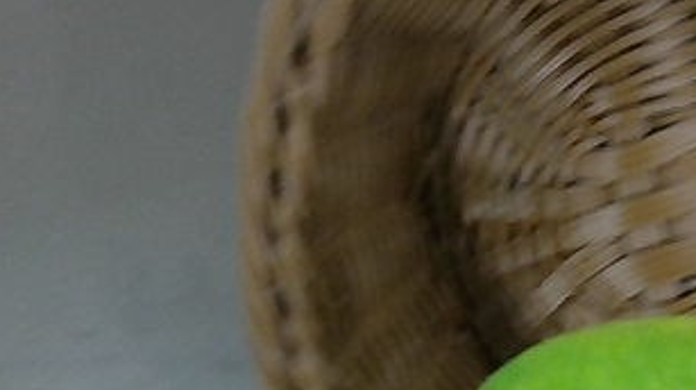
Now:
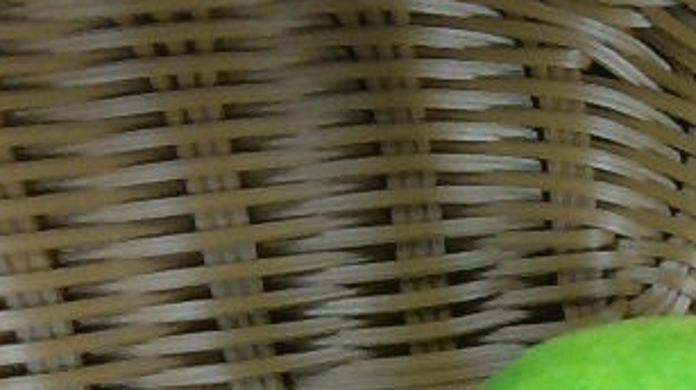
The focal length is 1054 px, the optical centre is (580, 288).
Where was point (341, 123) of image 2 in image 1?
out of view
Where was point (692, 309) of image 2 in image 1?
out of view
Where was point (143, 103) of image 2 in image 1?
out of view
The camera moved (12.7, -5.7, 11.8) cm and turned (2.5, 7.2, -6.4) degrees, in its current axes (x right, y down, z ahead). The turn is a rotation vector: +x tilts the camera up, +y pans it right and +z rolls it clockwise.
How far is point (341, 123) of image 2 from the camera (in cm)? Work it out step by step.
In image 1: out of view, so can't triangulate
Depth ≈ 17.2 cm
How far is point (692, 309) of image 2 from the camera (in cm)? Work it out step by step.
In image 1: out of view, so can't triangulate
Depth ≈ 18.9 cm
